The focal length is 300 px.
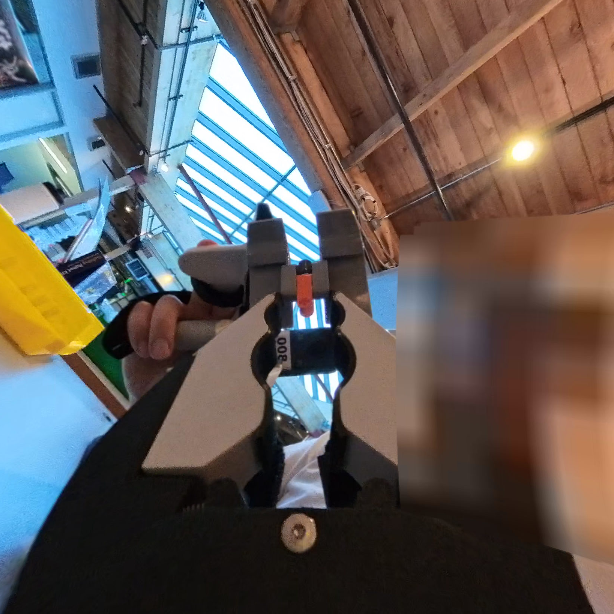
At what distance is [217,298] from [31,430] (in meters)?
0.269

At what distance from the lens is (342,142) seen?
3.018 meters

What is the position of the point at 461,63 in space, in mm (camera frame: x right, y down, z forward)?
(957, -1505, 1964)

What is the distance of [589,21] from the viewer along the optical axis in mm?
1709

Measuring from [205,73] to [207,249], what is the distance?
5867 millimetres

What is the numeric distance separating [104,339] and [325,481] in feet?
0.770

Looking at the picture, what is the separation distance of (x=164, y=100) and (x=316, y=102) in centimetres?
309.9

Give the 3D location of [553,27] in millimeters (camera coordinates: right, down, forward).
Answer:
(1404, -1585, 1808)

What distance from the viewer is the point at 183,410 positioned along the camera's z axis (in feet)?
0.247

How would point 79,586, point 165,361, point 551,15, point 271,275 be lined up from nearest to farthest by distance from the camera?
point 79,586, point 271,275, point 165,361, point 551,15

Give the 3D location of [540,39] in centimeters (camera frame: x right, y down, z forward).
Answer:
(137.5, -156.6, 186.6)

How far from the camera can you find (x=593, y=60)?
1769 millimetres

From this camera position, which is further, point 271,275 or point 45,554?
point 271,275

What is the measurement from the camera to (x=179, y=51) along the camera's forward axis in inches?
157.78

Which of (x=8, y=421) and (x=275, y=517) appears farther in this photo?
(x=8, y=421)

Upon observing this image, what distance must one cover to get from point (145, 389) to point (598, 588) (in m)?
0.372

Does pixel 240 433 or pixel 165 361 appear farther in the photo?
pixel 165 361

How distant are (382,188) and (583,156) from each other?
153.9 centimetres

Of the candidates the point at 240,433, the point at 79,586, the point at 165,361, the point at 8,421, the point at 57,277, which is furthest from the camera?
the point at 57,277

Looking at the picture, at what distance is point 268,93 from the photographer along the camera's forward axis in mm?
2774

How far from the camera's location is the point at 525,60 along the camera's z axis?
1956 millimetres

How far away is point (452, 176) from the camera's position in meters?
2.606

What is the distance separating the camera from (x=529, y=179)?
2.266 meters
